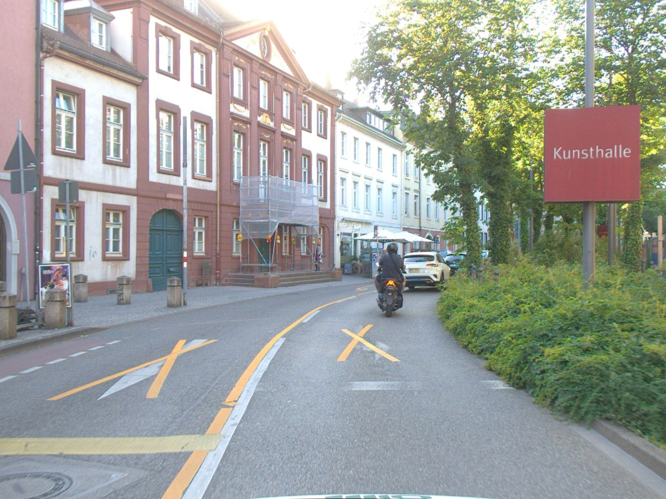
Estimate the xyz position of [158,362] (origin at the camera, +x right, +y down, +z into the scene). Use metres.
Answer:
(-2.46, 1.52, 9.52)

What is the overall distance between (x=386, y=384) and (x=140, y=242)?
20198mm

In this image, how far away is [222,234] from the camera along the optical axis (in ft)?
102

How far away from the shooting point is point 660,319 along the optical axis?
7.84 metres

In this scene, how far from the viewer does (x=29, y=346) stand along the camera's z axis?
440 inches

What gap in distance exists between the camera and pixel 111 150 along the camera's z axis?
81.7 ft

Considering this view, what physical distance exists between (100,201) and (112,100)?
3.63 metres

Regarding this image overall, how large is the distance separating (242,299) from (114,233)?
563cm

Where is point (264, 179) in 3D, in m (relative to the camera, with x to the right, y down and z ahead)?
(-3.62, -3.53, 35.81)

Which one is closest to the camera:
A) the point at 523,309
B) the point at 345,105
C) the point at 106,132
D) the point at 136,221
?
the point at 523,309

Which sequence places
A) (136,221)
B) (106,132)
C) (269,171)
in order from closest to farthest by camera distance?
(106,132)
(136,221)
(269,171)

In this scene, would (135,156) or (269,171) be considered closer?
(135,156)

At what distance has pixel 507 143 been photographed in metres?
24.8

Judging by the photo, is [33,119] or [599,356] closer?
[599,356]

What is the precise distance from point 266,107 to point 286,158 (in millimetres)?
3620

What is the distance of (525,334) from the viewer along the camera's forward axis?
822 cm

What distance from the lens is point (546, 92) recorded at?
22.9 meters

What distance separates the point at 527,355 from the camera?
23.8 feet

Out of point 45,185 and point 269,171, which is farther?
point 269,171

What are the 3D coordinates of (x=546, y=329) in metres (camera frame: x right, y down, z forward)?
(2.36, 0.85, 7.40)

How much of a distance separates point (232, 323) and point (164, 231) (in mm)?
13767

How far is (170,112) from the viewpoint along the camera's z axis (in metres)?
27.8

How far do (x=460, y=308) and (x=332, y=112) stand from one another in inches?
1300
